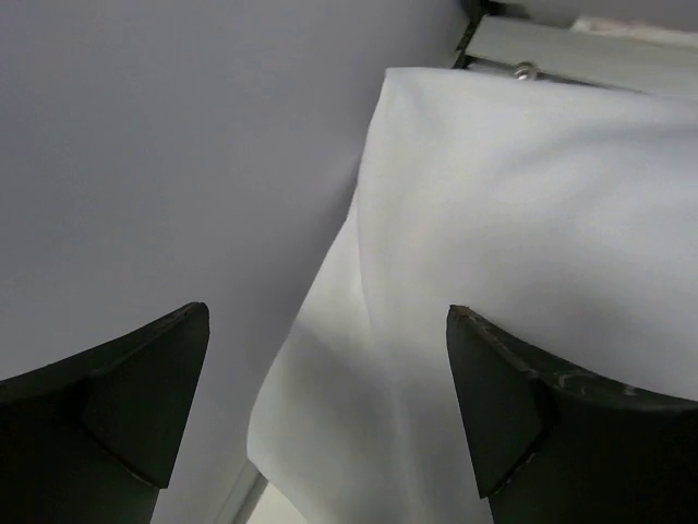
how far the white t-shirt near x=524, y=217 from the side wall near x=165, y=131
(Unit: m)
Approx. 0.141 metres

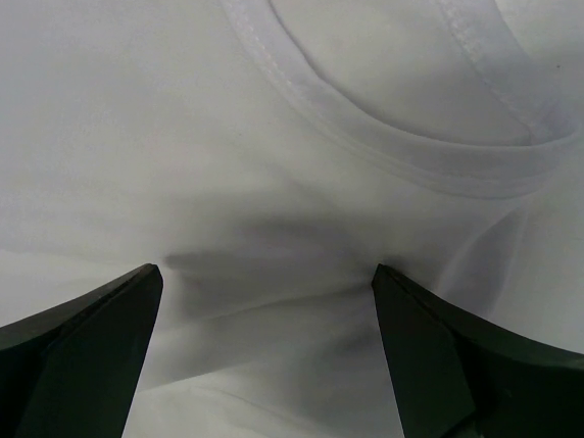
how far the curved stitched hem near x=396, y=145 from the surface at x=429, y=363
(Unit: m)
Approx. 0.069 metres

